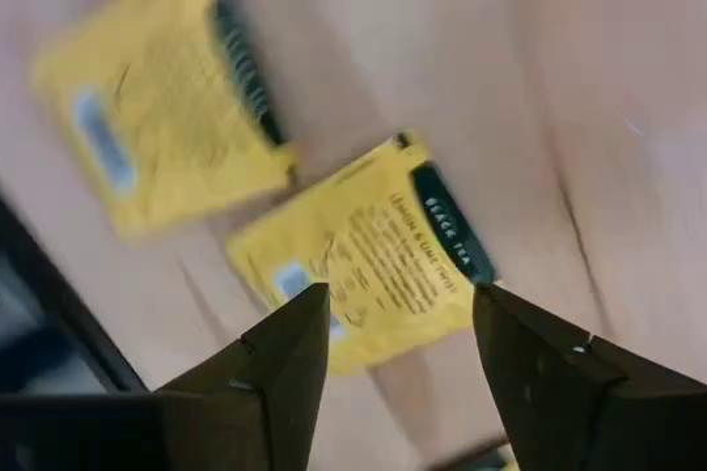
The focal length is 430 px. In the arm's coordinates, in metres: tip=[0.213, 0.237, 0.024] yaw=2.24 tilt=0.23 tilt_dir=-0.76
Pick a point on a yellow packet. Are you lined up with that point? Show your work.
Yellow packet: at (369, 234)
Going straight down, the gripper lands at: (421, 263)
Error right in the image ≈ -0.017 m
Error up in the image ≈ 0.008 m
Image right, in the arm's axes = (cos(yaw), sin(yaw)) = (cos(2.24), sin(2.24)) = (-0.620, 0.784)
Image up, in the arm's axes = (-sin(yaw), cos(yaw)) = (-0.784, -0.620)
Move = error right * image right + error up * image up = -0.017 * (-0.620, 0.784) + 0.008 * (-0.784, -0.620) = (0.004, -0.018) m
Target = tip + move = (0.213, 0.237) + (0.004, -0.018) = (0.217, 0.219) m
Length of the move = sqrt(0.004^2 + (-0.018)^2) = 0.018 m
Lined up (within 0.02 m)? 0.018 < 0.02, so yes
